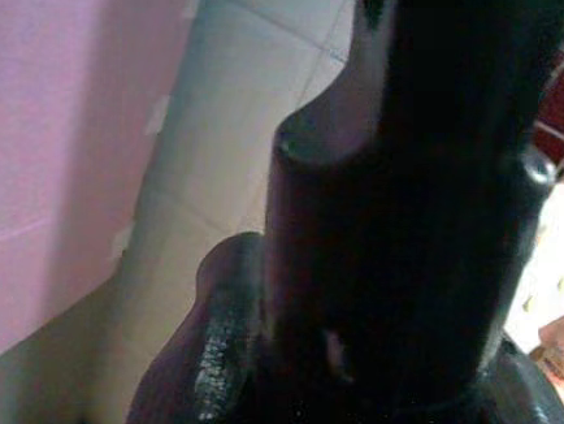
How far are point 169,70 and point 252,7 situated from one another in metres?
0.13

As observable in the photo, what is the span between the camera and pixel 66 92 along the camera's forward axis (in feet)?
1.13

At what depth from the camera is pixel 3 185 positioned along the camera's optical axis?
329 millimetres

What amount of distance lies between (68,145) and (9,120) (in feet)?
0.21

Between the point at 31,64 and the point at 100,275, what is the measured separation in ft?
0.84

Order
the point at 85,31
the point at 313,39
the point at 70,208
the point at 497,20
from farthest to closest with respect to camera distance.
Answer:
the point at 313,39 > the point at 70,208 > the point at 85,31 > the point at 497,20

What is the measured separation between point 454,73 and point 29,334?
1.557 feet

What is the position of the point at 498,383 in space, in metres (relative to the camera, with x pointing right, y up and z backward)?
(0.026, -0.020, -0.061)

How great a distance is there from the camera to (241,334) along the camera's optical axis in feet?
0.20

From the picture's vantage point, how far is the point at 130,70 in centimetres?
40.0

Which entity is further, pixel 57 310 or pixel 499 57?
pixel 57 310

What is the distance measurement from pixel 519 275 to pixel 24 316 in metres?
0.44

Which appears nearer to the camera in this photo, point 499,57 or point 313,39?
point 499,57

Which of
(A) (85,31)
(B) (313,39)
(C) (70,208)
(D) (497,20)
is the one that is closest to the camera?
(D) (497,20)

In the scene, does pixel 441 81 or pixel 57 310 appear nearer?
pixel 441 81

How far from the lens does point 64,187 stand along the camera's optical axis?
0.39m

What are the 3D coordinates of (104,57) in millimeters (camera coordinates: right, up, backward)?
(-120, 104, -366)

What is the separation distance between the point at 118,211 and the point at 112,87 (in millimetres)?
136

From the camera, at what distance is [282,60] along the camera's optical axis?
0.53 metres

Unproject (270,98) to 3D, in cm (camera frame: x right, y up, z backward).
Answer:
(-1.1, 11.4, -54.4)

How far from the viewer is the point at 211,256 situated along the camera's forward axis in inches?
3.34

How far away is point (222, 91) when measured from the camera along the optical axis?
1.846ft

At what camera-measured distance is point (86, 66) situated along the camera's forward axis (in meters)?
0.35
